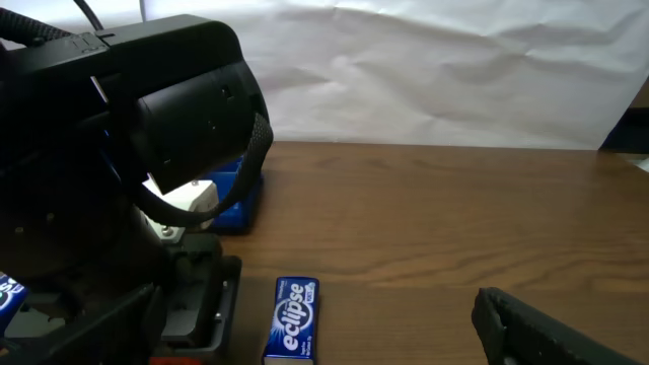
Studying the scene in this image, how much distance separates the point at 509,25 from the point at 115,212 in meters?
0.583

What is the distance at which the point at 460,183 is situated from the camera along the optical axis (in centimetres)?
50.1

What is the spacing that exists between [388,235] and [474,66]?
13.33 inches

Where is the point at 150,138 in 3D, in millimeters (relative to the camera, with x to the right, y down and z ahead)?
(-64, -18, 123)

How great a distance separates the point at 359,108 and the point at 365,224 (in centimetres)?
24.8

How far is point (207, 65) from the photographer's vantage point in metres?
0.133

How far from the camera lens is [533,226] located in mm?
410

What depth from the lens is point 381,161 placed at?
0.556 m

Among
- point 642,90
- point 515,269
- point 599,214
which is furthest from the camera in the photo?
point 642,90

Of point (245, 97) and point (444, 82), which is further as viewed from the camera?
point (444, 82)

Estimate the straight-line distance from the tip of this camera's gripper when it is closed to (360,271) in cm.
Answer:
24.5

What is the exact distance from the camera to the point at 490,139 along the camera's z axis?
61.0 cm

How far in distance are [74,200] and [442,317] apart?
28.1cm

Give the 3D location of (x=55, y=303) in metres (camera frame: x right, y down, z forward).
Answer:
(-0.111, 0.049, 0.137)

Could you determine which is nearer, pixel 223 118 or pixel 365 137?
pixel 223 118

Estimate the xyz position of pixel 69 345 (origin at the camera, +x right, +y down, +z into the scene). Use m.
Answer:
(-0.047, 0.030, 0.061)

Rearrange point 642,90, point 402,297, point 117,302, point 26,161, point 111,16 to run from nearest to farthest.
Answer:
1. point 117,302
2. point 26,161
3. point 402,297
4. point 111,16
5. point 642,90

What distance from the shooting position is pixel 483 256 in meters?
0.361

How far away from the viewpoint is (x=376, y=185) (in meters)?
0.488

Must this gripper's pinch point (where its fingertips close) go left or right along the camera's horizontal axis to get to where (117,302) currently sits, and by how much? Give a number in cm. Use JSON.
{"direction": "left", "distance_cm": 4.9}

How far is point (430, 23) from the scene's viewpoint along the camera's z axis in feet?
1.647

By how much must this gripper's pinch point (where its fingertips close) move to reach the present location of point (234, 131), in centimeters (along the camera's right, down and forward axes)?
(-3.8, -5.4, 4.3)

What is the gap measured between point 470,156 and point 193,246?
0.520 metres

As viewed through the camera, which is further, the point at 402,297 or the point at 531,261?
the point at 531,261

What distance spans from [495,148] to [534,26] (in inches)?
8.15

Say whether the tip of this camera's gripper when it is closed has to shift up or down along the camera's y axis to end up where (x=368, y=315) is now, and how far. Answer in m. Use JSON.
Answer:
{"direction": "down", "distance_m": 0.083}

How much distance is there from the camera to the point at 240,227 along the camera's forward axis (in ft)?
1.181
